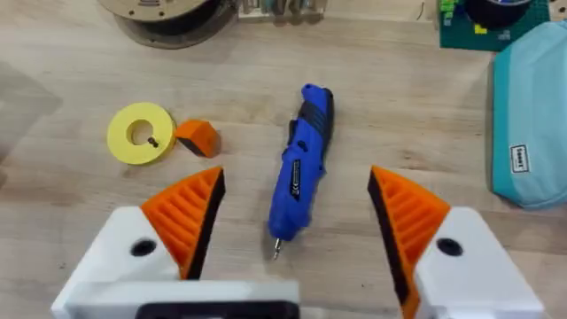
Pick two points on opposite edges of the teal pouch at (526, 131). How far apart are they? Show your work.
Physical size ≈ 22.4 cm
Opposite edges: (526, 33), (526, 208)
Apparent size = 208 − 33 = 175 px
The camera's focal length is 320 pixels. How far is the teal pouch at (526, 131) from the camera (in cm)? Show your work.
Depth = focal length × physical size / apparent size = 320 × 22.4 / 175 = 41.0 cm
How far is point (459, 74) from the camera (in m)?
0.459
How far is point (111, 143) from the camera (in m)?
0.430
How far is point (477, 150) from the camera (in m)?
0.429
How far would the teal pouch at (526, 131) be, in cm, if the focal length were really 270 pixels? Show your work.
Depth = focal length × physical size / apparent size = 270 × 22.4 / 175 = 34.6 cm
